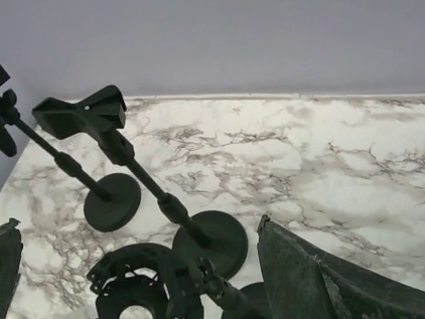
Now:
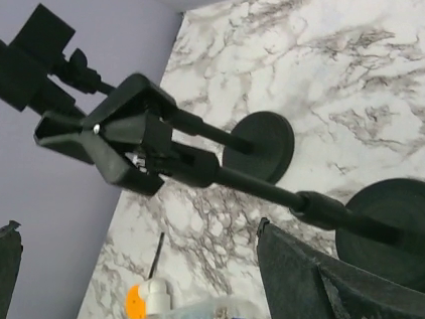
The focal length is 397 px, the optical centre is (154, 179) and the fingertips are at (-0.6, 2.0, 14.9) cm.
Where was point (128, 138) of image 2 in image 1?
[109, 113]
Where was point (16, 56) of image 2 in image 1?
out of view
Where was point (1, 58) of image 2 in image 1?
out of view
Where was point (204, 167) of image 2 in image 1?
[129, 153]
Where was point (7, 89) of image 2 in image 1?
out of view
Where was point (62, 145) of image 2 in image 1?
[57, 116]
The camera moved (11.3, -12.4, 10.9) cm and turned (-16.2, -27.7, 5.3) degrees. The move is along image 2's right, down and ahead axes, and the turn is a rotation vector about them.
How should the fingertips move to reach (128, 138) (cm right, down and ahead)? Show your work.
In image 1: (109, 113)
Lens distortion: small
Without the rotation = (109, 113) rotated by (16.2, 27.7, -5.3) degrees = (302, -27)
Disparity in x = 302 - 128 = 174 px
Pixels from centre = 302 - 154 = 148 px
Depth = (focal length * move right - pixels from centre * move ahead) / disparity = (397 * 11.3 - 148 * 10.9) / 174 = (4486.1 - 1613.2) / 174 = 2872.9 / 174 = 16.5 cm
Right of the camera = (x - centre x) * depth / focal length = (128 - 154) * 16.5 / 397 = -1.1 cm
Down from the camera = (y - centre y) * depth / focal length = (138 - 179) * 16.5 / 397 = -1.7 cm
From the fingertips = (right, down, depth) - fingertips = (-1.1, -1.7, 16.5) - (-0.6, 2.0, 14.9) = (-0.5, -3.7, 1.6) cm
Would closing now pinch that exact spot? no
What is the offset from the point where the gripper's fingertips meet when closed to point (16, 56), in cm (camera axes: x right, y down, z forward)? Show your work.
In image 1: out of view, so can't triangulate
Depth by eye: about 33.0 cm
Right of the camera = (x - centre x) * depth / focal length = (16 - 154) * 33.0 / 397 = -11.5 cm
Down from the camera = (y - centre y) * depth / focal length = (56 - 179) * 33.0 / 397 = -10.2 cm
From the fingertips = (right, down, depth) - fingertips = (-11.5, -10.2, 33.0) - (-0.6, 2.0, 14.9) = (-10.9, -12.2, 18.1) cm
Would closing now pinch that exact spot? no
